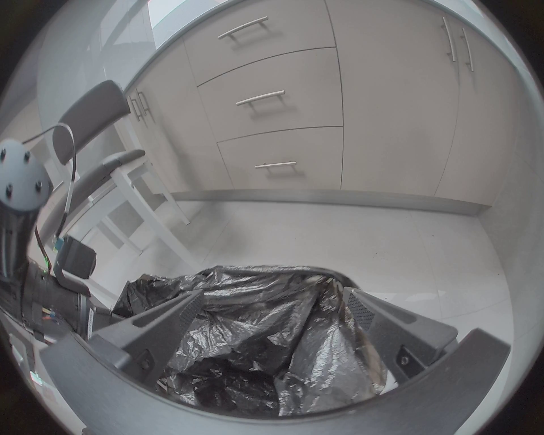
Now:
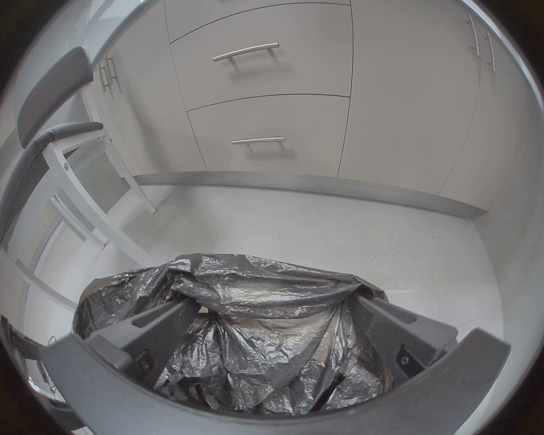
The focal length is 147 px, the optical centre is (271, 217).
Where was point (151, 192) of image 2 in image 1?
[184, 207]
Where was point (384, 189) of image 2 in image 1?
[384, 196]
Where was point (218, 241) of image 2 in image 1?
[246, 245]
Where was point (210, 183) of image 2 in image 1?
[236, 199]
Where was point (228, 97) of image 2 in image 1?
[250, 132]
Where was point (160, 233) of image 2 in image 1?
[196, 240]
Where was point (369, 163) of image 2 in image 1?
[366, 177]
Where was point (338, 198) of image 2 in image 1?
[345, 208]
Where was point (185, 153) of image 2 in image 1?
[216, 175]
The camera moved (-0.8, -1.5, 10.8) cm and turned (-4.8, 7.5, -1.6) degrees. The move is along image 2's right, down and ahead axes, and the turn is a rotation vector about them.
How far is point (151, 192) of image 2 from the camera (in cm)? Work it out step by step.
In image 1: (184, 207)
Lens distortion: too large to triangulate
Depth ≈ 68.6 cm
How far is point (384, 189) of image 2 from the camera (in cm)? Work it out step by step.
In image 1: (384, 196)
Lens distortion: too large to triangulate
Depth ≈ 43.0 cm
